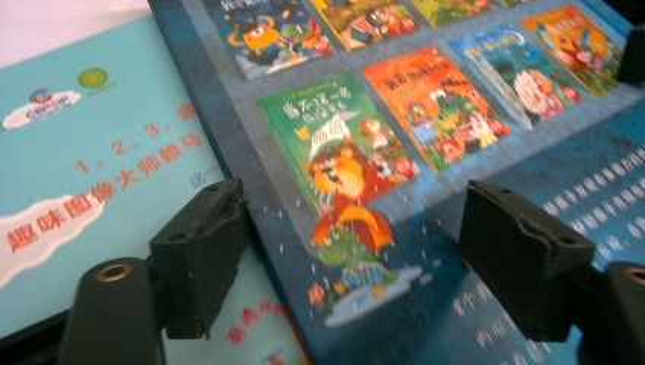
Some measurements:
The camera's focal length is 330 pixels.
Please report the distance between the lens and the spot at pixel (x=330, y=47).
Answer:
The range from the camera to the spot at pixel (x=330, y=47) is 13 cm.
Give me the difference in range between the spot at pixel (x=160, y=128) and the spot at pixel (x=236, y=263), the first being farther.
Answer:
The front-to-back separation from the spot at pixel (x=236, y=263) back to the spot at pixel (x=160, y=128) is 4 cm.
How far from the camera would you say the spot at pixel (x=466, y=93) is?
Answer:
By my estimate, the spot at pixel (x=466, y=93) is 13 cm from the camera.
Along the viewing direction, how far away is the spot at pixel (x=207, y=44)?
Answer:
The distance from the camera to the spot at pixel (x=207, y=44) is 12 cm.
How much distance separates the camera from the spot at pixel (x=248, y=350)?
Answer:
The camera sees the spot at pixel (x=248, y=350) at a depth of 9 cm.
